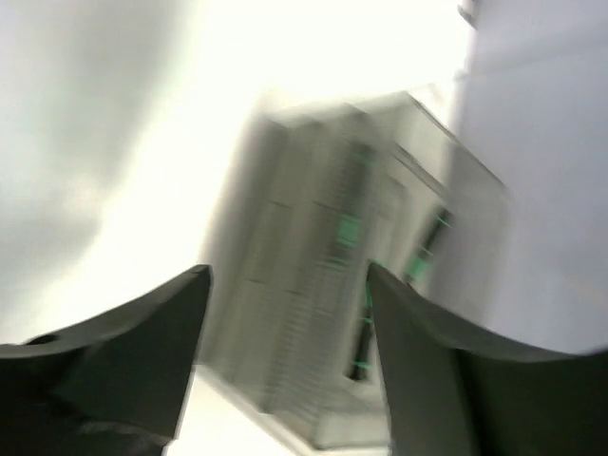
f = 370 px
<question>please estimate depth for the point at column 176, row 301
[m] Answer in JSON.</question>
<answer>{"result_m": 0.111}</answer>
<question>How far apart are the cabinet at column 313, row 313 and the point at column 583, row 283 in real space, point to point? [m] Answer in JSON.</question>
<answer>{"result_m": 0.368}</answer>
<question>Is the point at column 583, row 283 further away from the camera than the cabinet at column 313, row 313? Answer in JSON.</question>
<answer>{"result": true}</answer>
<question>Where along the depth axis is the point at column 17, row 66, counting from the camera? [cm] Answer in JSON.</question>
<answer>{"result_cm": 23.9}</answer>
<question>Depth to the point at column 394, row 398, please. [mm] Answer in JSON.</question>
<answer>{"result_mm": 109}</answer>
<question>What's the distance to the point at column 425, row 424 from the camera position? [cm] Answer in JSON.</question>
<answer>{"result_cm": 8.1}</answer>
